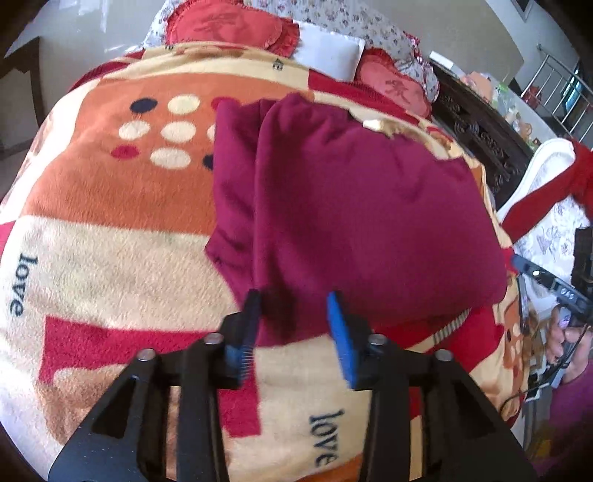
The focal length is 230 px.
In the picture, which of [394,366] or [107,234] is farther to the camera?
[107,234]

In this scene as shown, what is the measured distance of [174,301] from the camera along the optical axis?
0.139 m

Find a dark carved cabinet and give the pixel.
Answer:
(478,130)

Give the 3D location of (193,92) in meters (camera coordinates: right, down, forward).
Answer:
(-0.119, -0.178, 0.211)

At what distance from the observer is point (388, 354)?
0.070 metres

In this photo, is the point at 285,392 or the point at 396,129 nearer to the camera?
the point at 285,392

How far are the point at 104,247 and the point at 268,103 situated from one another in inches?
7.88

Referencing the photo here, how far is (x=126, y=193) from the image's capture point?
0.505 feet

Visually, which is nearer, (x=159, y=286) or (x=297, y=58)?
(x=159, y=286)

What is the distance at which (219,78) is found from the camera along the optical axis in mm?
234

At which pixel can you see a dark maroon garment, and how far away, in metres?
(352, 208), 0.173 metres

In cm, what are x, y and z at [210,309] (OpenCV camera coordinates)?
(-5.7, 4.6, 14.7)

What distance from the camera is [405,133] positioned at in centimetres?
31.8

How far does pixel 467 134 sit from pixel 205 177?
4.569 ft

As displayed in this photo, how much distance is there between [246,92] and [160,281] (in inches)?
9.28

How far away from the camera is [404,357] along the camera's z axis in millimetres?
69

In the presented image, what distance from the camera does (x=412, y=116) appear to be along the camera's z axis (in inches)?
17.33

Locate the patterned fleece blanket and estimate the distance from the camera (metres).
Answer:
(111, 260), 0.129 metres

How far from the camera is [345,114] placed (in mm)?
238

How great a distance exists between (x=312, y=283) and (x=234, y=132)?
5.17 inches
